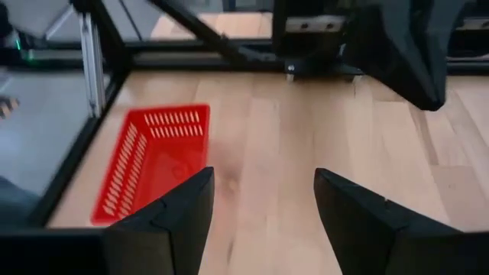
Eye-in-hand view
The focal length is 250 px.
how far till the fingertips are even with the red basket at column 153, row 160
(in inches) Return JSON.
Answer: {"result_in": 9}
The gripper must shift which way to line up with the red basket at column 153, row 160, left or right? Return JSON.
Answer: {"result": "left"}
